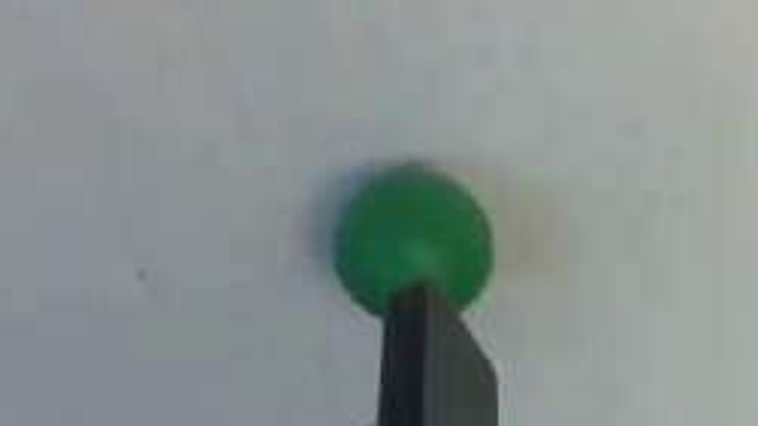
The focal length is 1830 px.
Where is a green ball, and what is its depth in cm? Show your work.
Position in the image: (415, 225)
Edges: (335, 240), (489, 235)
Size in the image = √((489 − 335)² + (240 − 235)²) = 154 px
Physical size ≈ 4.1 cm
Distance from the camera = focal length × physical size ÷ size in the image = 1830 × 4.1 ÷ 154 = 48.7 cm
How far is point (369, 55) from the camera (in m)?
0.486
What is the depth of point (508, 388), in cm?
56.8
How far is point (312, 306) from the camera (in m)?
0.542
